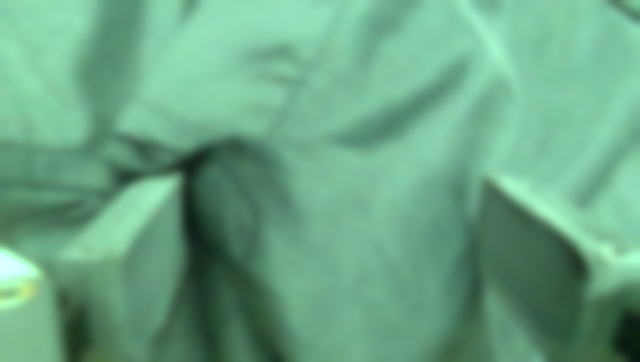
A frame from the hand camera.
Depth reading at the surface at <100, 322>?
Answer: About 0.063 m
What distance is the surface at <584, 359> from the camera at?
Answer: About 0.070 m
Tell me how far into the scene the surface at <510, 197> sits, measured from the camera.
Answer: About 0.088 m
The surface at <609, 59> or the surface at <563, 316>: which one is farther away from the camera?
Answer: The surface at <609, 59>
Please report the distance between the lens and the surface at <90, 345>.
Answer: About 0.064 m
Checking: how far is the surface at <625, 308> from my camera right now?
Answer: About 0.067 m
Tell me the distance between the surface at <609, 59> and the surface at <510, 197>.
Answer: About 0.131 m
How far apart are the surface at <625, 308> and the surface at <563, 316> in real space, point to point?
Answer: About 0.009 m
